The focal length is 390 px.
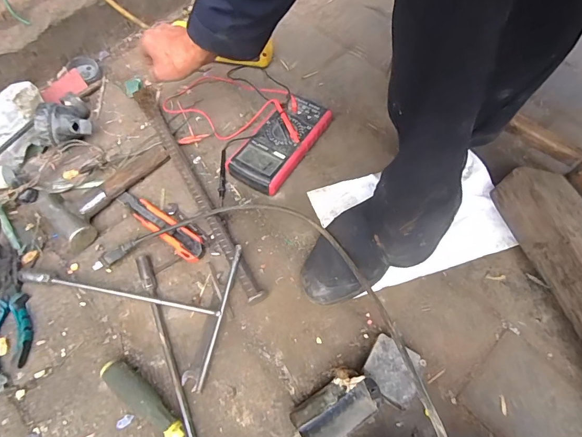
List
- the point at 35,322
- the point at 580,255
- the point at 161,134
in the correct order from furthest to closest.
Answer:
the point at 161,134
the point at 35,322
the point at 580,255

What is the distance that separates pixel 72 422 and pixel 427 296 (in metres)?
0.46

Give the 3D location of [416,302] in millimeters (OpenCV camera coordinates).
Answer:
(167, 112, 517)

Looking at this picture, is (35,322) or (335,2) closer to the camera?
(35,322)

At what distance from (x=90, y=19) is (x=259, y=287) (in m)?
0.60

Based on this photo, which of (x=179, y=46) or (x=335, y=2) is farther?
(x=335, y=2)

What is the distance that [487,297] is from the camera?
0.52 metres

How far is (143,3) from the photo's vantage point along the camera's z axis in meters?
0.77

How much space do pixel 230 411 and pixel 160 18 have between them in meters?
0.77

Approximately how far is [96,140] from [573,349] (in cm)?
77.0

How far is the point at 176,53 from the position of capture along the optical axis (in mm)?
514

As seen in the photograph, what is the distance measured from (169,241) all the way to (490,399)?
456 mm

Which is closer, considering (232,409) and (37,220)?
(232,409)

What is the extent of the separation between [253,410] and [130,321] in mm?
196

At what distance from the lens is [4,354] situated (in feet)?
1.59

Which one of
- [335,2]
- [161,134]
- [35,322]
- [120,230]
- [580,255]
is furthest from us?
[335,2]

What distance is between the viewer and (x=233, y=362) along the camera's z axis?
478 mm

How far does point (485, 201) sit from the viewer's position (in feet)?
1.94

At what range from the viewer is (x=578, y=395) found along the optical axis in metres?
0.47

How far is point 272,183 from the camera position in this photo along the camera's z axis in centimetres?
57.8

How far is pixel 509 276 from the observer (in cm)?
53.9

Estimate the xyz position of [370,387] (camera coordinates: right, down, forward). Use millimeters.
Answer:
(88, 187, 430)

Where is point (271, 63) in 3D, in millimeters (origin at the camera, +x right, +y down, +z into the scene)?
(-37, -298, 744)
